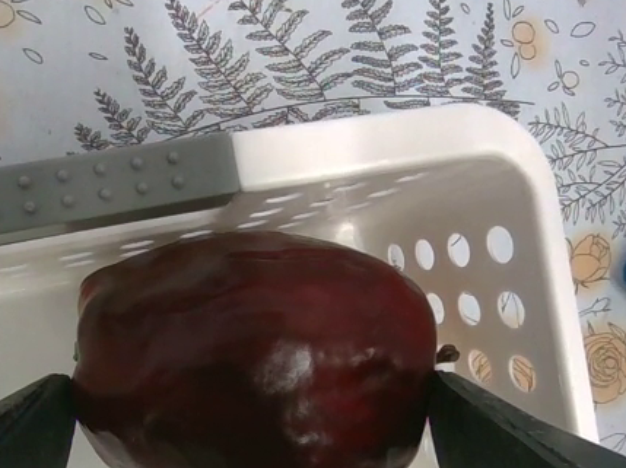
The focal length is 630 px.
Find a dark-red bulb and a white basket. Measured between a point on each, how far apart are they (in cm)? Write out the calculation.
Dark-red bulb: pixel (257, 378), depth ≈ 12.2 cm
White basket: pixel (505, 203), depth ≈ 13.4 cm
Gap across the image ≈ 6.4 cm
Depth gap = 13.4 - 12.2 = 1.2 cm
Distance = sqrt(gap across the image^2 + depth gap^2) = sqrt(6.4^2 + 1.2^2) = 6.5 cm
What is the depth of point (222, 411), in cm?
12.3
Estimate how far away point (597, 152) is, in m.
0.23
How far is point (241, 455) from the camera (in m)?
0.12
